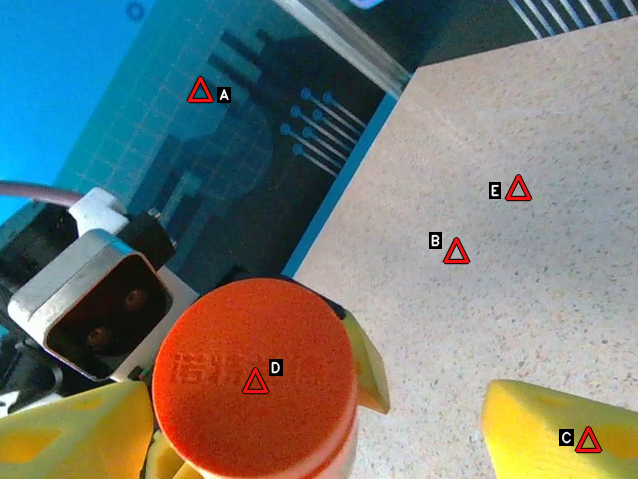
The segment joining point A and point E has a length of 52.1 cm.
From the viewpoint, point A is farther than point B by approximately 24.2 cm.
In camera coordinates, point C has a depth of 6.6 cm.
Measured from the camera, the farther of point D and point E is point E.
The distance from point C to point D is 6.4 cm.
